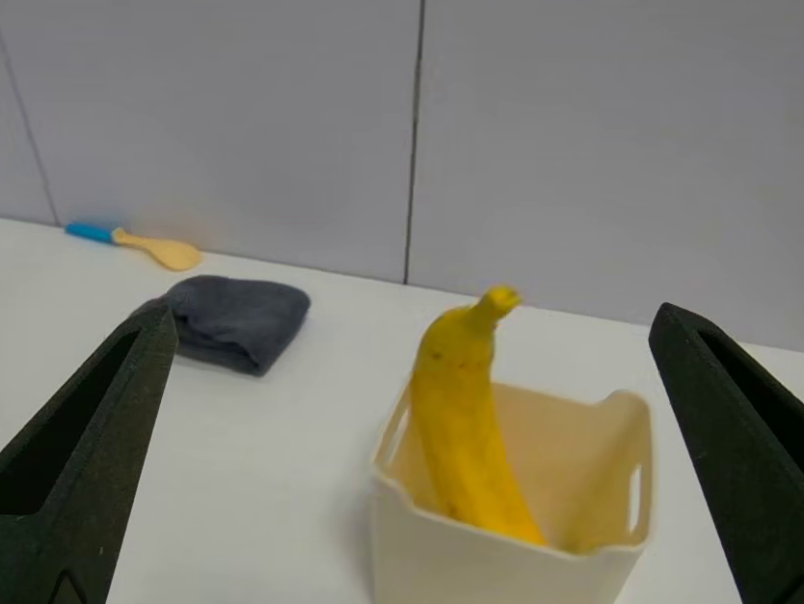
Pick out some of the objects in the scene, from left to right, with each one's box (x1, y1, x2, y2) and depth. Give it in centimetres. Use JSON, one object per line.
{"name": "spoon with blue handle", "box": [66, 223, 201, 271], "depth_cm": 66.6}
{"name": "dark gray cloth", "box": [165, 275, 310, 376], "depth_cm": 50.8}
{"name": "yellow banana", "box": [410, 286, 546, 545], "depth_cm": 31.2}

